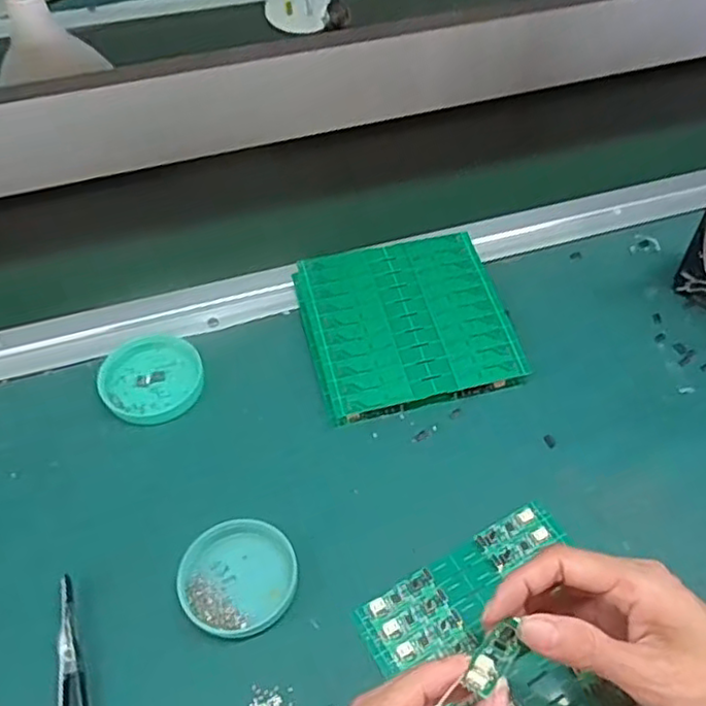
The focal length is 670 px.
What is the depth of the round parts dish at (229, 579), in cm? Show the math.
Edge pixels: (176, 579), (298, 579)
Physical size ≈ 7.0 cm
Size in the image = 298 − 176 = 122 px
Depth = focal length × physical size ÷ size in the image = 670 × 7.0 ÷ 122 = 38.4 cm
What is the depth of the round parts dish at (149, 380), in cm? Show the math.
Edge pixels: (96, 380), (204, 380)
Physical size ≈ 7.4 cm
Size in the image = 204 − 96 = 108 px
Depth = focal length × physical size ÷ size in the image = 670 × 7.4 ÷ 108 = 45.9 cm
